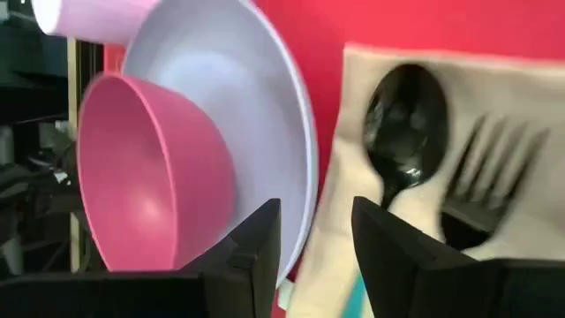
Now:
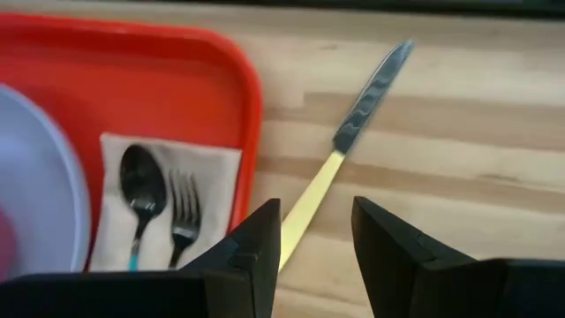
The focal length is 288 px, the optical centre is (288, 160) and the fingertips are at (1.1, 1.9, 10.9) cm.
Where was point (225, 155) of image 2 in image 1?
out of view
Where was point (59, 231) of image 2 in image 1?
[280, 177]
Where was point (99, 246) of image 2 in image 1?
[324, 207]
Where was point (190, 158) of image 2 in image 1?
[514, 92]
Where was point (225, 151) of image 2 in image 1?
out of view
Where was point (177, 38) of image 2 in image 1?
out of view
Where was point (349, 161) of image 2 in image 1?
out of view
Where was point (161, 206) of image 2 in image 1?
[427, 173]
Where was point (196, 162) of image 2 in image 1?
[529, 102]
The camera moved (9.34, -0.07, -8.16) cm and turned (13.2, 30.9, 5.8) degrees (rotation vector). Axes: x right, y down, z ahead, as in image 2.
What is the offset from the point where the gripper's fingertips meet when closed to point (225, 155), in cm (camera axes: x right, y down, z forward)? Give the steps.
Match in image 1: out of view, so can't triangulate
Depth by eye ≈ 21.6 cm
Right of the camera = (x - centre x) × depth / focal length = (225 - 288) × 21.6 / 288 = -4.7 cm
Down from the camera = (y - centre y) × depth / focal length = (155 - 160) × 21.6 / 288 = -0.4 cm
From the fingertips = (right, down, depth) - fingertips = (-4.7, -0.4, 21.6) - (1.1, 1.9, 10.9) = (-5.8, -2.3, 10.7) cm
Between the fingers? no
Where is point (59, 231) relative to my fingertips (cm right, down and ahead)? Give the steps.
Match in image 1: (280, 177)
Lens distortion: small
Without the rotation = (280, 177) rotated by (-13.2, -30.9, -5.8) degrees = (106, 268)
Disparity in x = 106 - 59 = 47 px
Pixels from centre = 106 - 288 = -182 px
Depth = (focal length × move right - pixels from centre × move ahead) / disparity = (288 × 9.34 - (-182) × (-8.16)) / 47 = (2689.92 - 1485.12) / 47 = 1204.8 / 47 = 25.6 cm
Right of the camera ≈ -20.7 cm
Down from the camera ≈ 6.5 cm
From the fingertips = (right, down, depth) - fingertips = (-20.7, 6.5, 25.6) - (1.1, 1.9, 10.9) = (-21.8, 4.6, 14.7) cm
Between the fingers? no
